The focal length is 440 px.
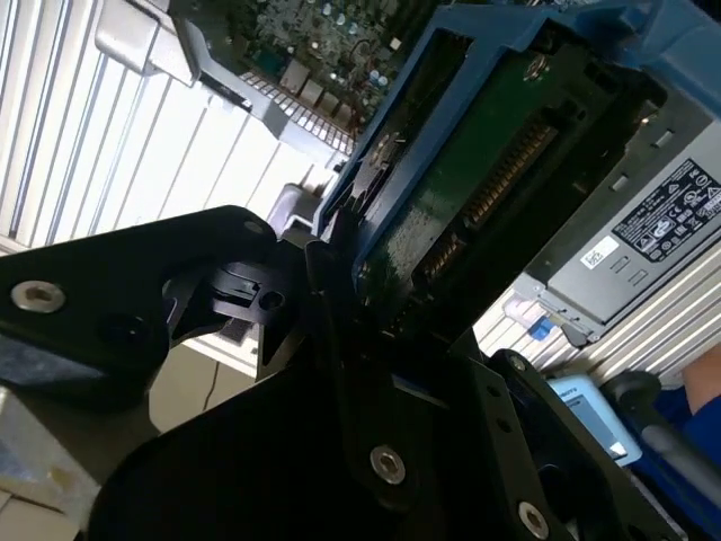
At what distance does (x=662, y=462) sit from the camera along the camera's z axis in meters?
0.567

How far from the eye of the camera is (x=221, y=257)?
0.302ft

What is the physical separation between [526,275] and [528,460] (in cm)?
27.0

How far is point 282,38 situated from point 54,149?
28.2 cm

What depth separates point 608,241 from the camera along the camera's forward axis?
0.319m

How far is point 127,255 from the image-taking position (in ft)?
0.257

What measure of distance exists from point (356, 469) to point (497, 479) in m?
0.026

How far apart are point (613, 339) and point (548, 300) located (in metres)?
0.305

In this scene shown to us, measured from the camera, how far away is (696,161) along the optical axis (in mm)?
288

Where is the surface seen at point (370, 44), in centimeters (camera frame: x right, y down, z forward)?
(0.8, -20.0, 38.5)

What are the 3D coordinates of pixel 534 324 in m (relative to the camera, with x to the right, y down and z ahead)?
(0.144, 0.041, 0.368)

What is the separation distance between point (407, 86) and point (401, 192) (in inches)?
2.19

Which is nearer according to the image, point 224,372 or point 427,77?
point 427,77

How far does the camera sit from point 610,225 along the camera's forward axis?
1.026ft

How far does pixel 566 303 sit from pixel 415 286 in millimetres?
286

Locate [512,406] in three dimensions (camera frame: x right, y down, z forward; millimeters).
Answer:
(31, 27, 91)

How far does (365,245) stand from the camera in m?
0.119

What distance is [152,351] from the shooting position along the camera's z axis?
0.212 feet

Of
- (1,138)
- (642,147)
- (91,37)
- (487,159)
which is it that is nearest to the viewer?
(487,159)

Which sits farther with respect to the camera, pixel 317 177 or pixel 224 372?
pixel 224 372

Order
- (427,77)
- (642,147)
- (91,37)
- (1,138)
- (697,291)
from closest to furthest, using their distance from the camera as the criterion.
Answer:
(427,77) → (642,147) → (91,37) → (1,138) → (697,291)

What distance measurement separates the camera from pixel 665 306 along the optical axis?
547 millimetres

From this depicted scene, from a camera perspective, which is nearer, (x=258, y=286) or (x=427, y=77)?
(x=258, y=286)
